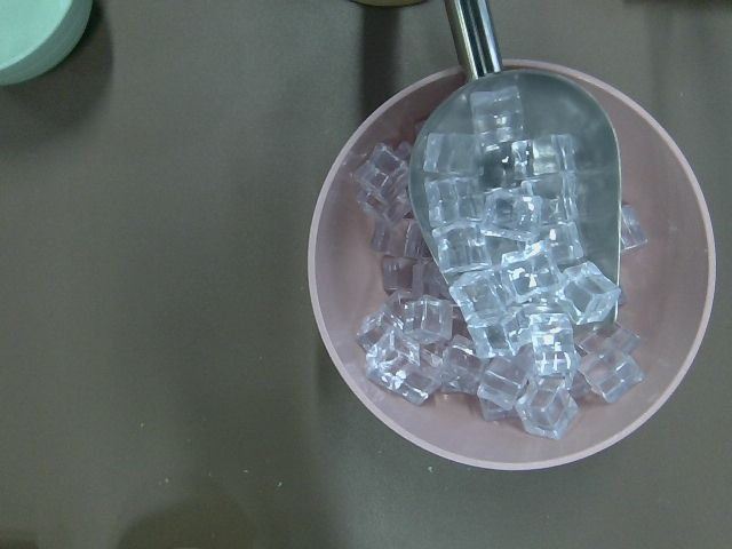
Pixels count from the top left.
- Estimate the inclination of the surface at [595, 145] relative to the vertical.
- 10 deg
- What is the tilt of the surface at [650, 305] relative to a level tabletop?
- 77 deg
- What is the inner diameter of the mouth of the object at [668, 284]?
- 19.2 cm
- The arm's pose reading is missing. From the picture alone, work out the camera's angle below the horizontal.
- 88 deg
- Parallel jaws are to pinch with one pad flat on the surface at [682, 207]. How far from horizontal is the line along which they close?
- 10 deg
